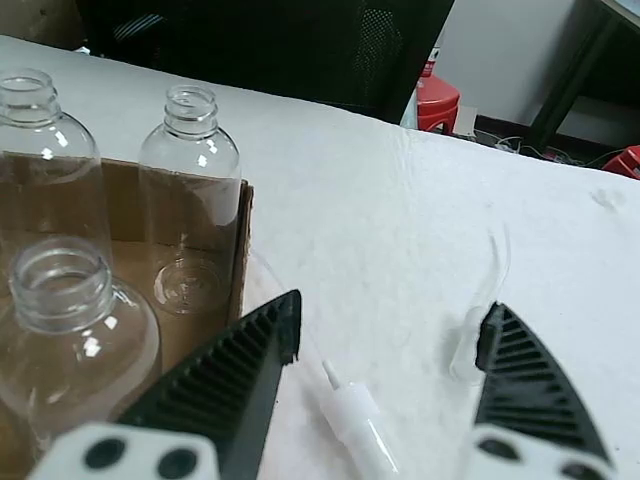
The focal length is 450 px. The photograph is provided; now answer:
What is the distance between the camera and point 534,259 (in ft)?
1.053

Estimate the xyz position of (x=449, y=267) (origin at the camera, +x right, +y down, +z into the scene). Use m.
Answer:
(0.079, 0.018, 0.297)

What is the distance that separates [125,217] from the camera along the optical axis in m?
0.243

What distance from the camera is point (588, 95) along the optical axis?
167.5cm

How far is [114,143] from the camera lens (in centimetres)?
32.2

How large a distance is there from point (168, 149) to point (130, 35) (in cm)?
45.2

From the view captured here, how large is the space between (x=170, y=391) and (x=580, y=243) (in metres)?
0.344

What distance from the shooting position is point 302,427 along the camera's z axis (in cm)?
20.1

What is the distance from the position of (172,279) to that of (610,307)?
0.908 feet

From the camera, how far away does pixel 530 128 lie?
1.820m

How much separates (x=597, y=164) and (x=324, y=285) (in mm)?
1972

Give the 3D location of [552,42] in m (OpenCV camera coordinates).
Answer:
(0.826, -0.734, 1.677)

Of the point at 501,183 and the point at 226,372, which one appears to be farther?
the point at 501,183

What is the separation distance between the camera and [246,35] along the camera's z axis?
0.495 meters

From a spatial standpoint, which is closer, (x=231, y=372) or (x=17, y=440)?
(x=231, y=372)

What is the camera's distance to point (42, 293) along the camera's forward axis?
0.096 meters

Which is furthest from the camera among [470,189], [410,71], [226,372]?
[410,71]

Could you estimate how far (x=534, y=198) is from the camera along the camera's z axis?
38.0 centimetres

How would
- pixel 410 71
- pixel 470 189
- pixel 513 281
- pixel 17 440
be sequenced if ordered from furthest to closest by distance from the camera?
pixel 410 71, pixel 470 189, pixel 513 281, pixel 17 440

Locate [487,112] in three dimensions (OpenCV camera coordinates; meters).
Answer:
(0.653, -0.528, 1.869)

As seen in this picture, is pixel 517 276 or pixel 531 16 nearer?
pixel 517 276

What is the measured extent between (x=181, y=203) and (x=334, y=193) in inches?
6.43

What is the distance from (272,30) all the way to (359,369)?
398 mm
